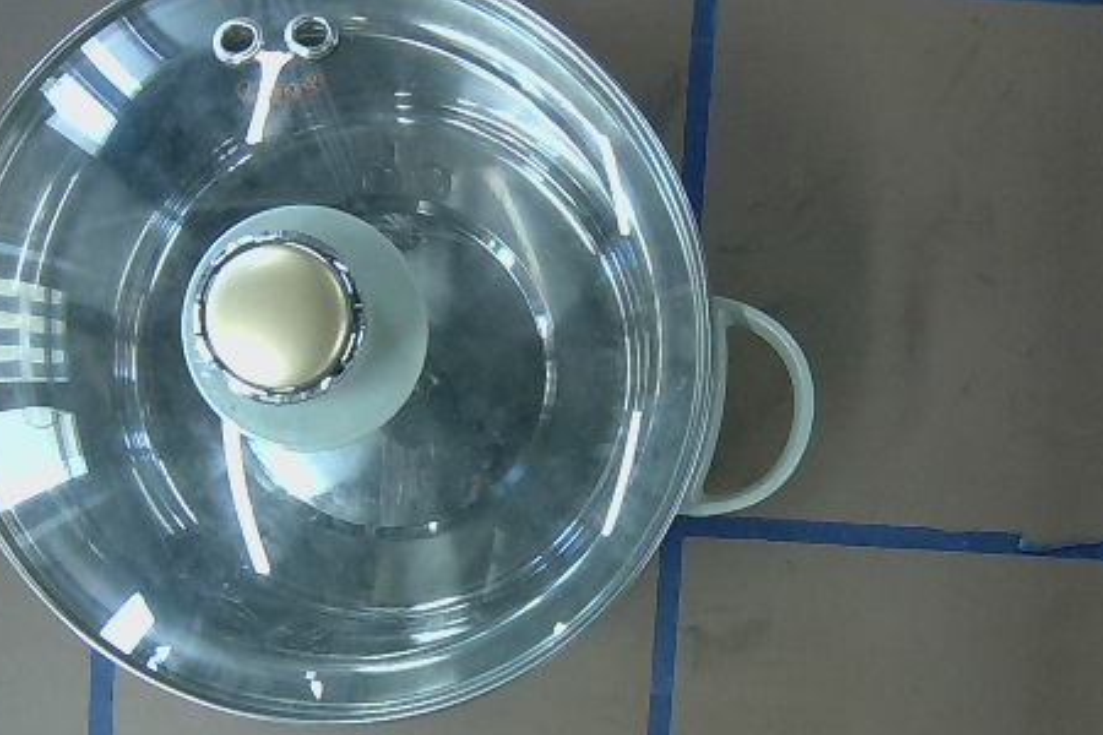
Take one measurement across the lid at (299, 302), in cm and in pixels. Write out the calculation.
True span: about 24.1 cm
Edges: (90, 17), (556, 651)
Apparent span = sqrt((556 - 90)^2 + (651 - 17)^2) = 787 px
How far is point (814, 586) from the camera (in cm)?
49.7
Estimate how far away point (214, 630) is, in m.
0.38
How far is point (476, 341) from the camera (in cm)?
44.8
